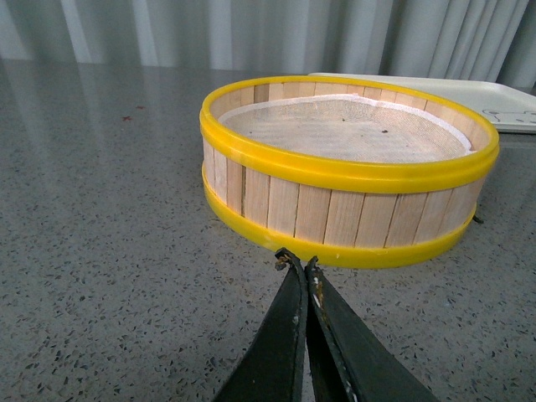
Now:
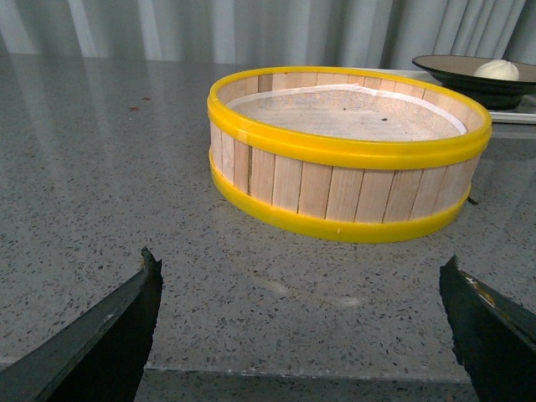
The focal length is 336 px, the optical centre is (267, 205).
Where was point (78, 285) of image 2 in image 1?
[56, 319]
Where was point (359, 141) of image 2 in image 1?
[360, 162]
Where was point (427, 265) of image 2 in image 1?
[432, 293]
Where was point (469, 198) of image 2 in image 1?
[474, 217]
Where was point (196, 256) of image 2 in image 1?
[185, 285]
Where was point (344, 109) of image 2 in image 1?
[343, 120]
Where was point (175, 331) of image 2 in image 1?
[160, 374]
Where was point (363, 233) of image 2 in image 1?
[364, 258]
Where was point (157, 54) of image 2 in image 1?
[153, 59]
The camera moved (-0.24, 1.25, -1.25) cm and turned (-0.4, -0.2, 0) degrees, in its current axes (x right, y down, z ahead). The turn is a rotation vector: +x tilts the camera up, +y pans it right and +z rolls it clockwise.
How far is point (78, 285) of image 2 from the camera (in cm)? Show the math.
Same point in image 1: (56, 319)
Lens distortion: small
Corrected for the turn = (56, 319) rotated by (0.4, 0.2, 0) degrees = (58, 316)
Parallax in y = 316 - 285 = 31 px
Pixels from centre = 316 - 205 = 111 px
Depth = (focal length * move down - pixels from centre * move ahead) / parallax = (336 * 1.25 - 111 * (-1.25)) / 31 = (420 - (-138.75)) / 31 = 558.75 / 31 = 18.0 cm
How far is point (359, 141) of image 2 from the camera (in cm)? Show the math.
Same point in image 1: (360, 162)
Lens distortion: small
Corrected for the turn = (360, 162) rotated by (0.4, 0.2, 0) degrees = (361, 160)
Parallax in y = 160 - 141 = 19 px
Pixels from centre = 160 - 205 = -45 px
Depth = (focal length * move down - pixels from centre * move ahead) / parallax = (336 * 1.25 - (-45) * (-1.25)) / 19 = (420 - 56.25) / 19 = 363.75 / 19 = 19.1 cm
